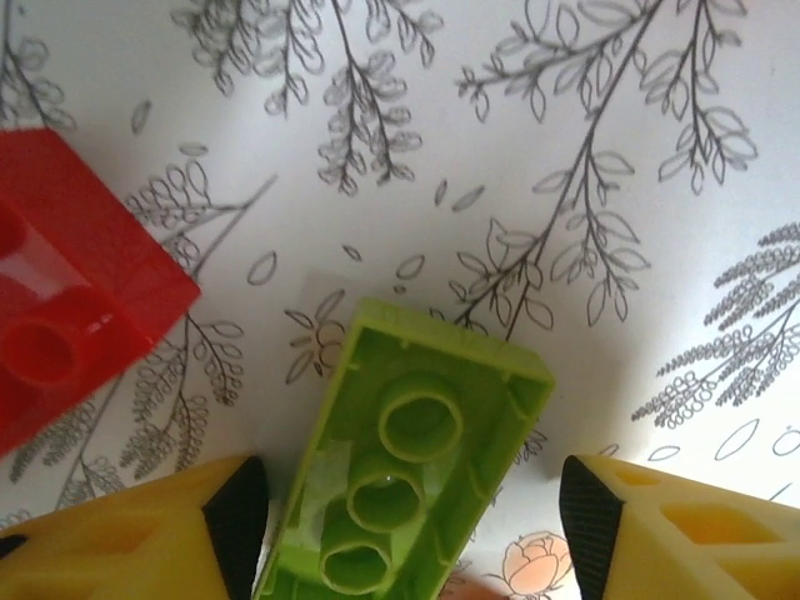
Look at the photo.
Which side edge of the image does the green brick at (431, 406) manage to be nearer to than the red lego at (93, 293), left or right? Right
If this image were projected onto a thin screen and watched from behind the screen, would the red lego at (93, 293) appear to the left or right of the green brick at (431, 406)? Right
